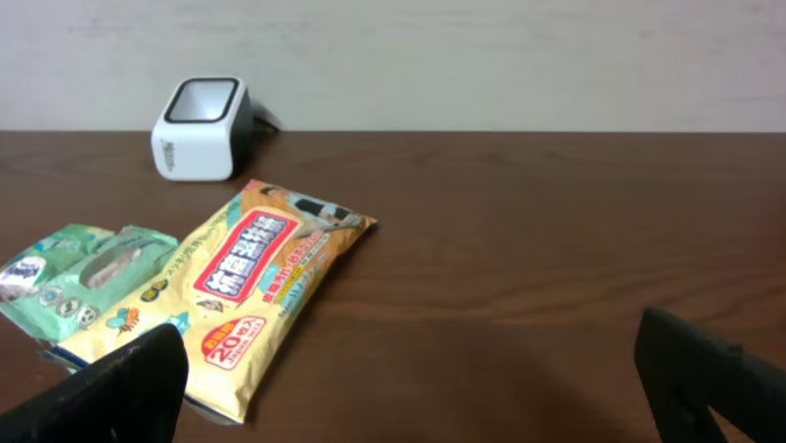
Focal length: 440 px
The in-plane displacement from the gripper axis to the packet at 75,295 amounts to 8.8 inches left and 4.5 inches down.
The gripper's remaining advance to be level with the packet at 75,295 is 6.7 inches.
